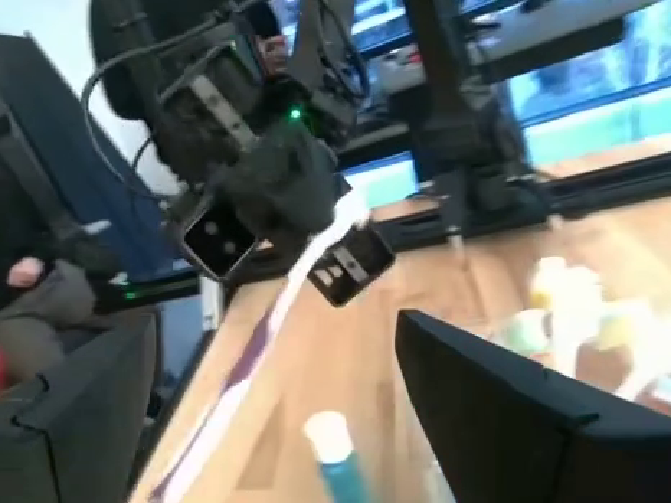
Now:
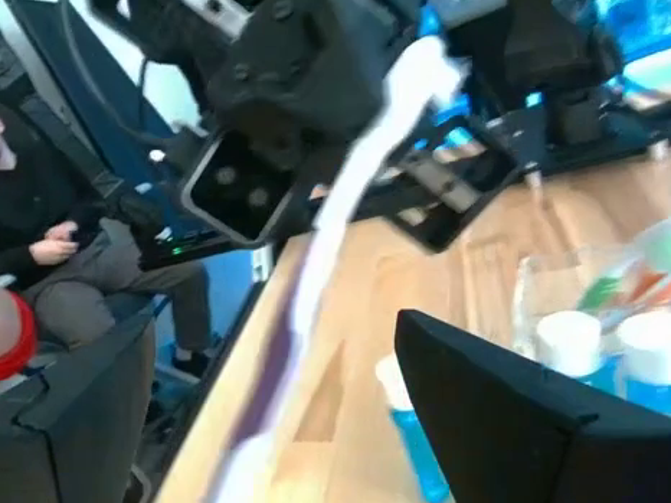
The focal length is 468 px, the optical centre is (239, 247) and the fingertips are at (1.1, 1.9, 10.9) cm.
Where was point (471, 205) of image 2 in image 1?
[363, 280]
